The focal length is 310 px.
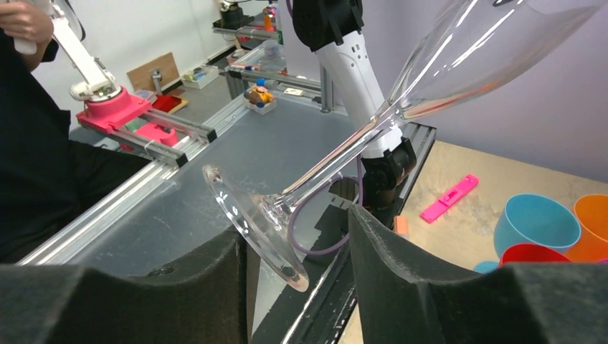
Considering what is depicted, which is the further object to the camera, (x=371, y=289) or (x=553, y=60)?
(x=553, y=60)

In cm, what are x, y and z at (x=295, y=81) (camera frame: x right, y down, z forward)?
(-4.7, -31.7, 103.1)

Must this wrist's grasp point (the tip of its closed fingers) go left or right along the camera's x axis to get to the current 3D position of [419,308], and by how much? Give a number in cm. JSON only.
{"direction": "right", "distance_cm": 2.1}

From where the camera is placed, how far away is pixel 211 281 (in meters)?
0.069

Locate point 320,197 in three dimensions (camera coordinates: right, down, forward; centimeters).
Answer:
(2.1, 4.2, 65.3)

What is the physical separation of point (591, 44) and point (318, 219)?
569mm

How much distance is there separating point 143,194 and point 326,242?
43.8 centimetres

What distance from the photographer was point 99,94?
84.2 centimetres

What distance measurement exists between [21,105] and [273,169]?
2.055 ft

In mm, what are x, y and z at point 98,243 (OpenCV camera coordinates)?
(-420, 132, 612)

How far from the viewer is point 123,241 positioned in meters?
0.611

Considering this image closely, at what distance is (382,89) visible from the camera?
80.5 cm

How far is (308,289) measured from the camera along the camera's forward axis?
51.0cm

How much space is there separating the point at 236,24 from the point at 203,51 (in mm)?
1664

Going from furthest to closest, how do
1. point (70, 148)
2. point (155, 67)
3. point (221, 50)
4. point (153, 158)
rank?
point (221, 50) → point (155, 67) → point (70, 148) → point (153, 158)

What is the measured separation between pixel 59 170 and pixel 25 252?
21.4 cm

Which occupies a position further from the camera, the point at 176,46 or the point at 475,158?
the point at 176,46

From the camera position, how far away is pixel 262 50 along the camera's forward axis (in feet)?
4.351

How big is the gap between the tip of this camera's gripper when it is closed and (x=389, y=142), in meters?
0.388

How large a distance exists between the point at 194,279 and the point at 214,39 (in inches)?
134.67

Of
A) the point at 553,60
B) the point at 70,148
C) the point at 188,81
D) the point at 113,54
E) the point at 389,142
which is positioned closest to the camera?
the point at 389,142

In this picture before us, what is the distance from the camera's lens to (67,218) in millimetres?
821

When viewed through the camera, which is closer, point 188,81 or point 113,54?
point 113,54

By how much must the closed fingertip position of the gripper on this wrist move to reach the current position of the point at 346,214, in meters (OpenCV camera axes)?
(0.074, 0.059, 0.465)

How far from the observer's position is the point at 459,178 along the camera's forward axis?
2.210 ft

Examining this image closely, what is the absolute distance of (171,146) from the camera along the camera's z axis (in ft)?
2.697

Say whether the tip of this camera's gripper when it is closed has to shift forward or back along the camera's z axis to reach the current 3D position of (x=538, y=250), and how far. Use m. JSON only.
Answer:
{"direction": "forward", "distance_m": 0.212}
